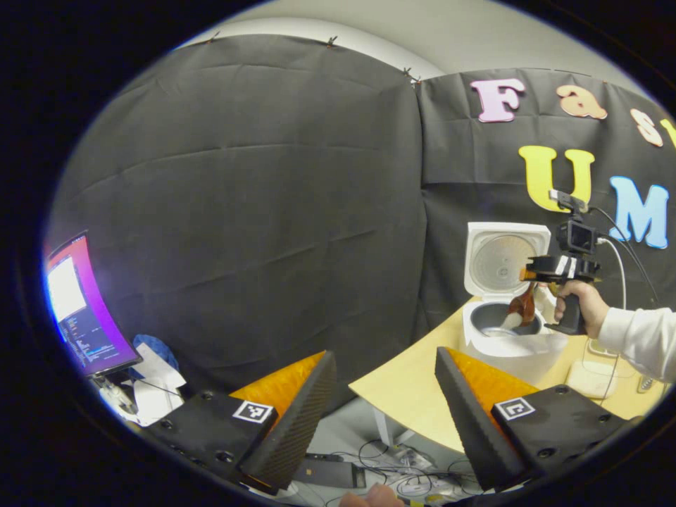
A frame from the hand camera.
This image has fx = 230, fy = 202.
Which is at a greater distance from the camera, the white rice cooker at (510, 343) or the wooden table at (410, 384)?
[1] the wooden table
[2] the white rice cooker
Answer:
[1] the wooden table
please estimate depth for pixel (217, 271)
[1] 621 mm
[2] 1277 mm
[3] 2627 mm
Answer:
[1] 621 mm
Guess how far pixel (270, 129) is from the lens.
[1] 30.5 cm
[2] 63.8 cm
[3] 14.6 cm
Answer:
[2] 63.8 cm
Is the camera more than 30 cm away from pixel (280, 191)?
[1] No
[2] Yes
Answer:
[2] Yes
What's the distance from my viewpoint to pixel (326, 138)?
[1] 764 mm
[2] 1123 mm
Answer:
[1] 764 mm
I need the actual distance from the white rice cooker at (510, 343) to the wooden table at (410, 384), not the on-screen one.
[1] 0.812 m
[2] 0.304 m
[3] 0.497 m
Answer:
[2] 0.304 m
